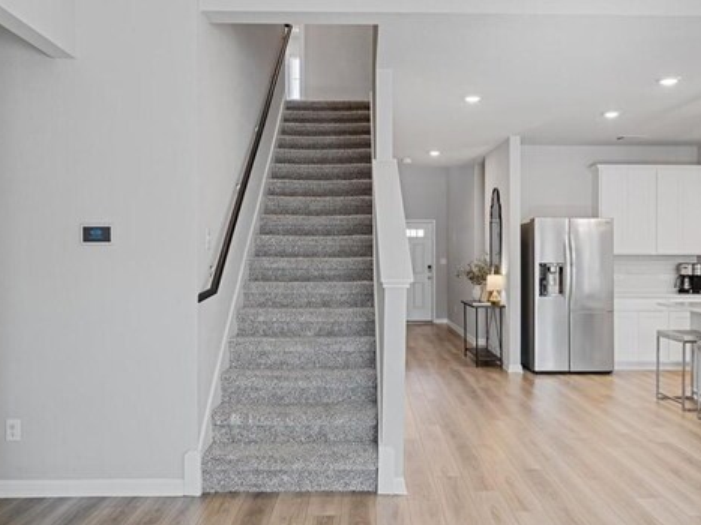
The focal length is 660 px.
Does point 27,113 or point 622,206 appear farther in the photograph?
point 622,206

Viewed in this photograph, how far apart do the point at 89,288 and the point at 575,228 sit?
212 inches

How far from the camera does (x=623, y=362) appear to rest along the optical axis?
751cm

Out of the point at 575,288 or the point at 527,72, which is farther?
the point at 575,288

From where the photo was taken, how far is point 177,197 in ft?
12.0

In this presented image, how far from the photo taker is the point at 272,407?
4.08 metres

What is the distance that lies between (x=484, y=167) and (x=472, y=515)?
6677 mm

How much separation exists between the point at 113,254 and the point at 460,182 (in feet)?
26.7

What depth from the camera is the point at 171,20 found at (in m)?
3.64

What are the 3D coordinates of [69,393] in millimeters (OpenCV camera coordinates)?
(-1526, 715, 3632)

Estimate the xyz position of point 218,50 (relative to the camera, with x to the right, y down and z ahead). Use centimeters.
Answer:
(-83, -134, 415)

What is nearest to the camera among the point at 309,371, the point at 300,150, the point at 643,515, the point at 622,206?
the point at 643,515

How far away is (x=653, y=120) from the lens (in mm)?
6454

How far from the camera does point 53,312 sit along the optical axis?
3.63 m

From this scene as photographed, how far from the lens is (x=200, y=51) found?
12.2 feet

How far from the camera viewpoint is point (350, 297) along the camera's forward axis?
4.84 m

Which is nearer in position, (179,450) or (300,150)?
(179,450)

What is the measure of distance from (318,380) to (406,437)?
0.97 metres

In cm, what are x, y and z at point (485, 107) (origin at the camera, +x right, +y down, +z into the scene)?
(122, -141, 589)

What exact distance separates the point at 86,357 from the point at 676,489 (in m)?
3.37

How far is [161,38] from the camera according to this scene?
3640 millimetres

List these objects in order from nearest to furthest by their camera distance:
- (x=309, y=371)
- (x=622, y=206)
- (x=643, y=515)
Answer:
(x=643, y=515) < (x=309, y=371) < (x=622, y=206)

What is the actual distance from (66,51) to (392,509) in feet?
9.72
